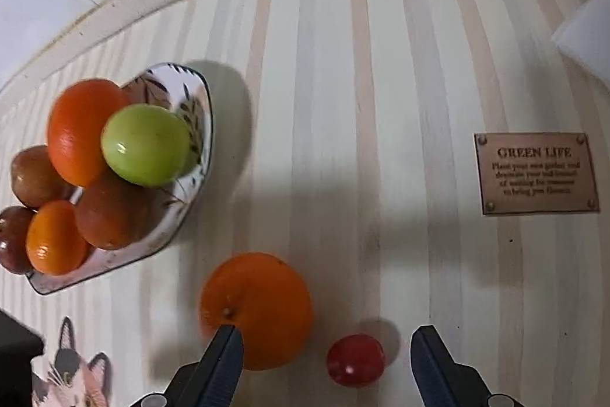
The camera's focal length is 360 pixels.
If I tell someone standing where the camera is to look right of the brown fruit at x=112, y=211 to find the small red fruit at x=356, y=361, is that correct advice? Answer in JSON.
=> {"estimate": "yes"}
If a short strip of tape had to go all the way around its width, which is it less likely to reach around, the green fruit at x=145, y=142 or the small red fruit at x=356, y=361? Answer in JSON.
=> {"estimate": "the green fruit"}
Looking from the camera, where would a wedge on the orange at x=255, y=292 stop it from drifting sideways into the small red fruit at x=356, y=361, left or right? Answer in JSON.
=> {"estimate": "right"}
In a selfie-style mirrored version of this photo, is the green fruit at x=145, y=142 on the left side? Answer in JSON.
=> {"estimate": "no"}
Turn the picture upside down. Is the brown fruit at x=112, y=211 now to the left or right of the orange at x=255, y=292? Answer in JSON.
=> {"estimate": "right"}
